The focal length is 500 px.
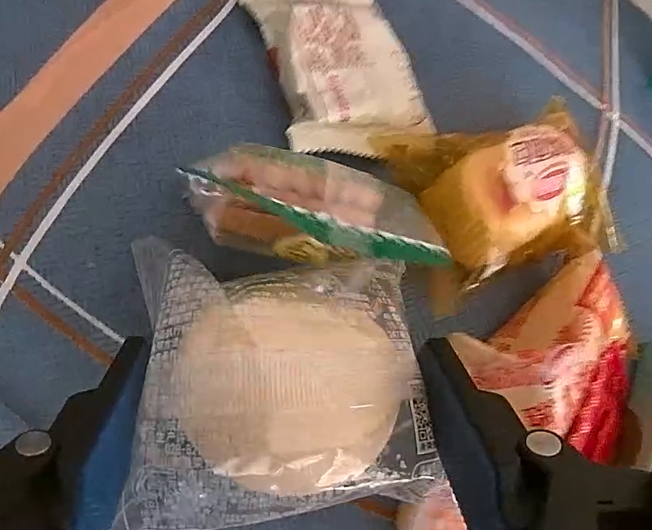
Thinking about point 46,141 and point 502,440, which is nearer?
point 502,440

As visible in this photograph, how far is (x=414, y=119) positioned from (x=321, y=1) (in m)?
0.064

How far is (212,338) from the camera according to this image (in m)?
0.096

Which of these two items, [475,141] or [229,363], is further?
[475,141]

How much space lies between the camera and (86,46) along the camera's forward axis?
0.162 metres

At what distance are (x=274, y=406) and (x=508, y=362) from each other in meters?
0.085

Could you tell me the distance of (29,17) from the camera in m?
0.156

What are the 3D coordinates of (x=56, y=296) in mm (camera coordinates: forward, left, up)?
(141, 85, -12)

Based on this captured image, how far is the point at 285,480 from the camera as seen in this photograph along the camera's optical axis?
0.094m

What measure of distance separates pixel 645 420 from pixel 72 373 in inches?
9.11

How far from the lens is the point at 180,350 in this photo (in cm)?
9.7

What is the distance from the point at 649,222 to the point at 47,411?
29.2 cm

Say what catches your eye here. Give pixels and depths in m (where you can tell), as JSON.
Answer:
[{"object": "green-striped cookie pack", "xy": [300, 214], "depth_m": 0.122}, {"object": "clear wrapper", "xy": [285, 392]}, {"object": "white pack", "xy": [337, 69], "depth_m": 0.174}]

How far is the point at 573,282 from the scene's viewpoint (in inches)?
6.74

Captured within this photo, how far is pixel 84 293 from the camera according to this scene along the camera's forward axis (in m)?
0.144

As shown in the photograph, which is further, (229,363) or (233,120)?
(233,120)

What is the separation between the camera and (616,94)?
253mm

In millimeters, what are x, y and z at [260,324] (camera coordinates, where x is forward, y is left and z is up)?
(99, 13, -12)
